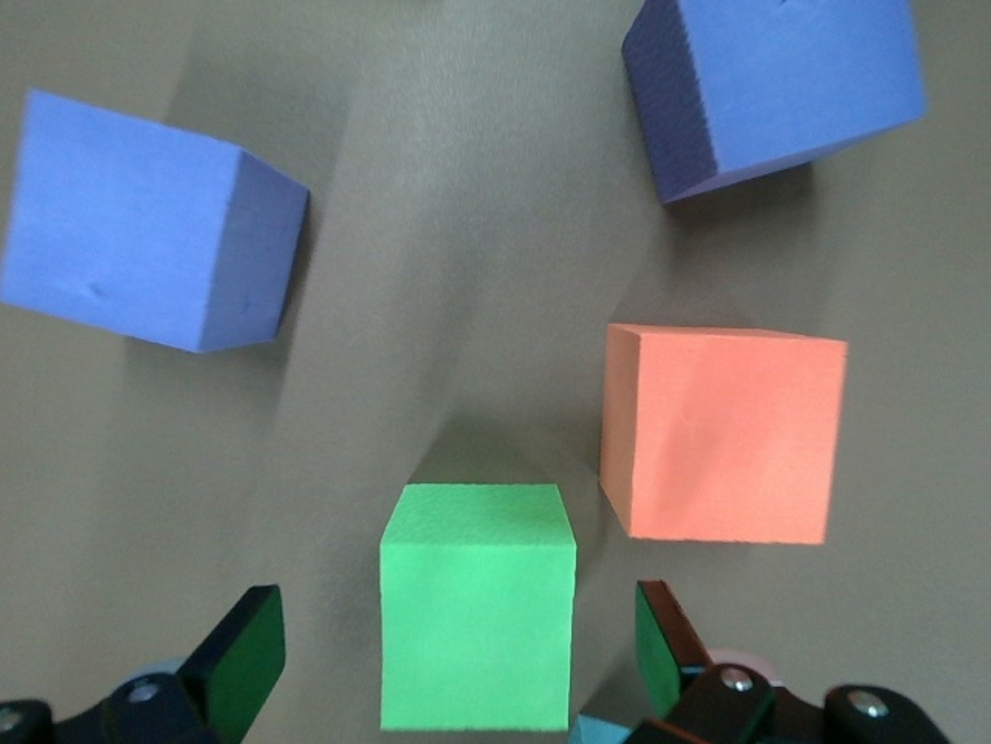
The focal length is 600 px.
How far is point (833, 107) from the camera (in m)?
0.165
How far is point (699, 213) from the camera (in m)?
0.225
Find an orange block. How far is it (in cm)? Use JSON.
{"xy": [720, 417], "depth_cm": 17.6}
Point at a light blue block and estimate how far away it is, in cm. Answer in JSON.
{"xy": [152, 231], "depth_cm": 16.9}
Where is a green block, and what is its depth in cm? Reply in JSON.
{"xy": [480, 558], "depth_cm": 18.1}
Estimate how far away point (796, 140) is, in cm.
16.7
